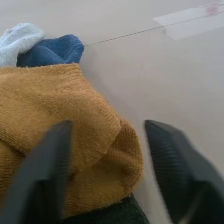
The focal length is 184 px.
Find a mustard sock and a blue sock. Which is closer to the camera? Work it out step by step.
Mustard sock: at (36, 107), depth ≈ 11.2 cm
Blue sock: at (54, 51), depth ≈ 20.3 cm
Compare the depths: 11.2 < 20.3
Closer: mustard sock
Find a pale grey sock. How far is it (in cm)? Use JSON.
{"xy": [12, 44], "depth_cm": 18.9}
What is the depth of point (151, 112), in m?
0.141
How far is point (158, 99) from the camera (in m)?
0.150
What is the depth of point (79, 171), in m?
0.097
